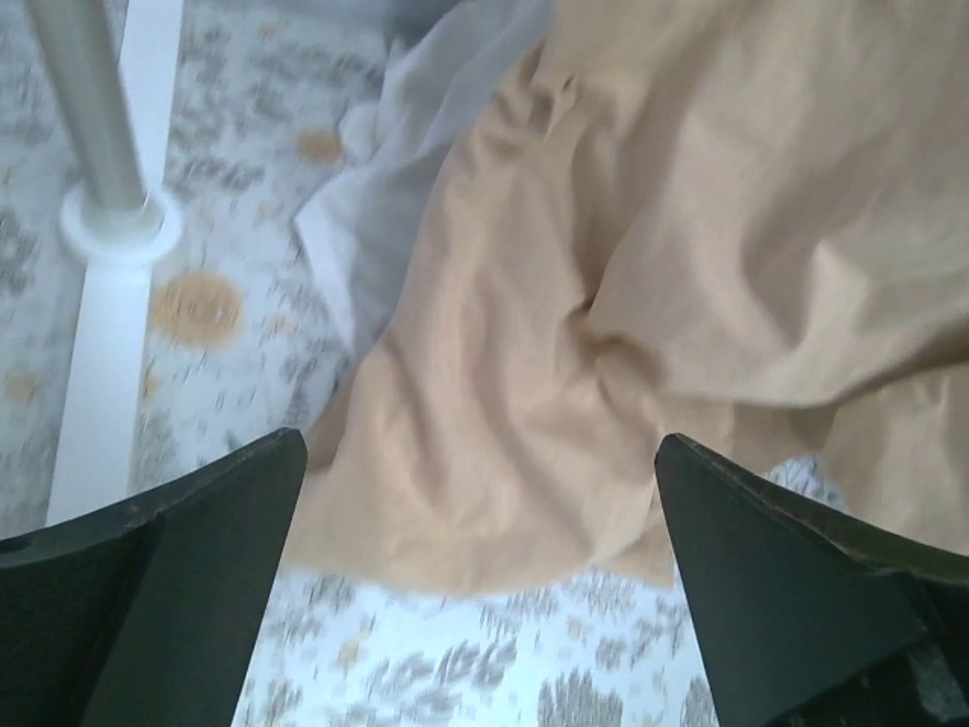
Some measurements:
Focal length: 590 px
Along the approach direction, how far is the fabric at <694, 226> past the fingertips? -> 13.5 centimeters
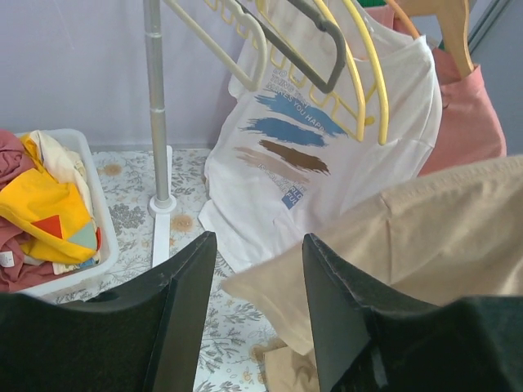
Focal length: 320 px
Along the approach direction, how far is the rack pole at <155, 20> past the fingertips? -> 35.4 centimeters
